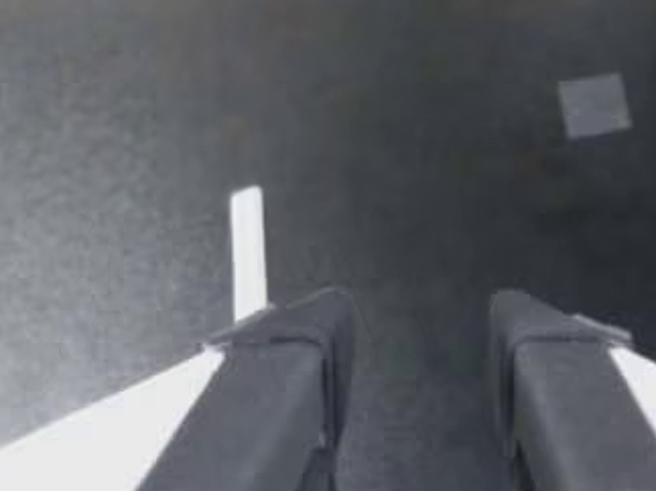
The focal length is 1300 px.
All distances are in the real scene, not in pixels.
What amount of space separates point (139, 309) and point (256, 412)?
0.304 m

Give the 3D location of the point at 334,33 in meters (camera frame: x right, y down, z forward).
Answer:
(0.002, -0.067, 0.414)

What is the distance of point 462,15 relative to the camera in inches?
16.02

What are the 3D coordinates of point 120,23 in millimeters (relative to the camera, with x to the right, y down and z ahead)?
(-67, -72, 432)

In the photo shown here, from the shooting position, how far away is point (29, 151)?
41.7cm

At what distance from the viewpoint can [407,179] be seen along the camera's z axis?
1.264 feet

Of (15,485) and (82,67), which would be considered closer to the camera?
(15,485)

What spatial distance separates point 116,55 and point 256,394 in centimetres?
35.2

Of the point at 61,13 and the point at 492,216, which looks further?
the point at 61,13

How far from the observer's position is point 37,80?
0.429 metres

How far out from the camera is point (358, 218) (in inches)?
15.07

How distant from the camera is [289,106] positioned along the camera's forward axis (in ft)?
1.329

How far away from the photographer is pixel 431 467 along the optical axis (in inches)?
13.55

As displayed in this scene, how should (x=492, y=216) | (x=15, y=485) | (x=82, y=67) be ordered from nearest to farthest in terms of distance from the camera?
(x=15, y=485)
(x=492, y=216)
(x=82, y=67)

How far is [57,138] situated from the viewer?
417mm

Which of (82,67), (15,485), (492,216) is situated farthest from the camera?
(82,67)

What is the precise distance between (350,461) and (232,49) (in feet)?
0.473

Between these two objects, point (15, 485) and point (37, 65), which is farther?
point (37, 65)

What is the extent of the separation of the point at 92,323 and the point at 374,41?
4.85 inches

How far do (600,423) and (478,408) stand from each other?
0.894 feet

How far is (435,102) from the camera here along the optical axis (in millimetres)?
395

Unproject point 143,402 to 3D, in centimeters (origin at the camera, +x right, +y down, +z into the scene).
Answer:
(-1.2, 1.0, 8.6)
